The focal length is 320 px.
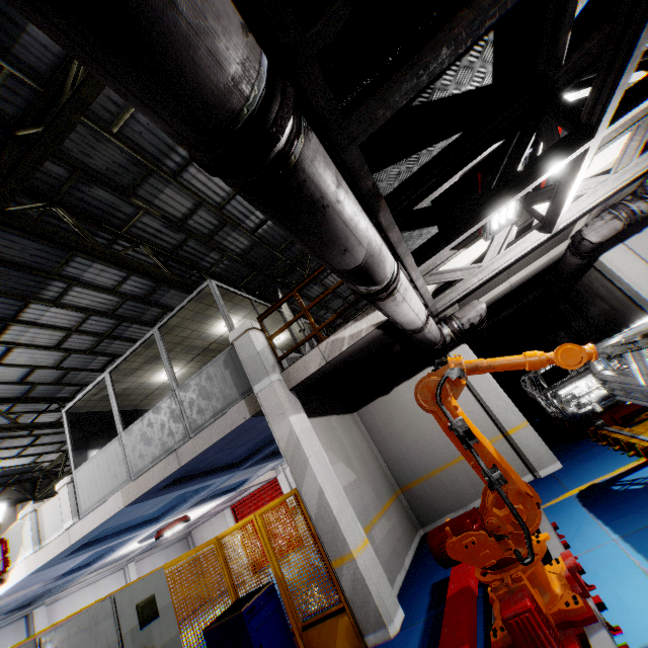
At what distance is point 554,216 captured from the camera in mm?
4430

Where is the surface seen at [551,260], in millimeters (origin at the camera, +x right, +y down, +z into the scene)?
(5539, -1542, 7895)

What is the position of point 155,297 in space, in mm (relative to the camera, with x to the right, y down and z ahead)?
(-5264, -838, 10117)

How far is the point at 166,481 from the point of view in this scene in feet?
23.9

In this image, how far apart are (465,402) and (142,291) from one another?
952cm

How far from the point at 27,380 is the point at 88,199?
23.7 ft

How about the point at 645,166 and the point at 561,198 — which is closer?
the point at 561,198

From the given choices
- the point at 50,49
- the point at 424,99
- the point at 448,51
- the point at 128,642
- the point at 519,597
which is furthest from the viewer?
the point at 50,49

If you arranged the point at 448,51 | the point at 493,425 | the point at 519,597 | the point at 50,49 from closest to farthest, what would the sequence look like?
the point at 448,51
the point at 519,597
the point at 50,49
the point at 493,425

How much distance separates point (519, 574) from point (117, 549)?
48.2ft

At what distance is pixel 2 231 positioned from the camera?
657 cm

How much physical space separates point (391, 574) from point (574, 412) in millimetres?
5670

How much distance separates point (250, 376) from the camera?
620cm

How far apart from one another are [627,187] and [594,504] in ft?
18.4

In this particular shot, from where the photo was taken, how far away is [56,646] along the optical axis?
10.2 feet

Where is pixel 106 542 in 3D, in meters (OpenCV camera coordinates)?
(-6.57, 6.60, 9.80)

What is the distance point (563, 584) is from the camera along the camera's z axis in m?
2.67

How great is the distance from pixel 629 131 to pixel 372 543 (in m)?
7.66

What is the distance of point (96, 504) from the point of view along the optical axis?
307 inches

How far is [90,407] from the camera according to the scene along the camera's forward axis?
956 centimetres

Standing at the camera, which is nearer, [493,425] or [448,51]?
[448,51]

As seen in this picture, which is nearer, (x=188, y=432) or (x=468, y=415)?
(x=188, y=432)

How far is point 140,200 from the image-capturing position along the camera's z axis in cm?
742
